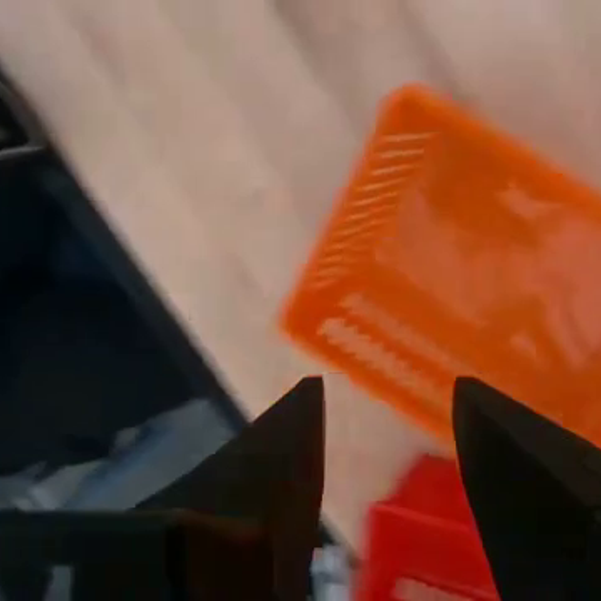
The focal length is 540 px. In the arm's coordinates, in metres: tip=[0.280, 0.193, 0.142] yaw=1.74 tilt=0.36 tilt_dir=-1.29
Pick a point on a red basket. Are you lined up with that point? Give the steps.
Red basket: at (418, 543)
Spot straight below the gripper: (490, 223)
Error right in the picture ≈ -0.013 m
Error up in the picture ≈ -0.145 m
Picture right, in the arm's axes = (cos(yaw), sin(yaw)) = (cos(1.74), sin(1.74)) = (-0.168, 0.986)
Picture up, in the arm's axes = (-sin(yaw), cos(yaw)) = (-0.986, -0.168)
Move = error right × picture right + error up × picture up = -0.013 × (-0.168, 0.986) + (-0.145) × (-0.986, -0.168) = (0.145, 0.012) m
Target = tip + move = (0.280, 0.193) + (0.145, 0.012) = (0.425, 0.205) m
Distance to move = √(0.145² + 0.012²) = 0.145 m
Lined up (within 0.02 m)? 0.145 ≥ 0.02, so no
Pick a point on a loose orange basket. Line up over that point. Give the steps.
Loose orange basket: at (533, 286)
Spot straight below the gripper: (490, 223)
Error right in the picture ≈ 0.021 m
Error up in the picture ≈ -0.027 m
Picture right, in the arm's axes = (cos(yaw), sin(yaw)) = (cos(1.74), sin(1.74)) = (-0.168, 0.986)
Picture up, in the arm's axes = (-sin(yaw), cos(yaw)) = (-0.986, -0.168)
Move = error right × picture right + error up × picture up = 0.021 × (-0.168, 0.986) + (-0.027) × (-0.986, -0.168) = (0.023, 0.025) m
Target = tip + move = (0.280, 0.193) + (0.023, 0.025) = (0.303, 0.218) m
Distance to move = √(0.023² + 0.025²) = 0.034 m
Lined up already (within 0.02 m)? 0.034 ≥ 0.02, so no
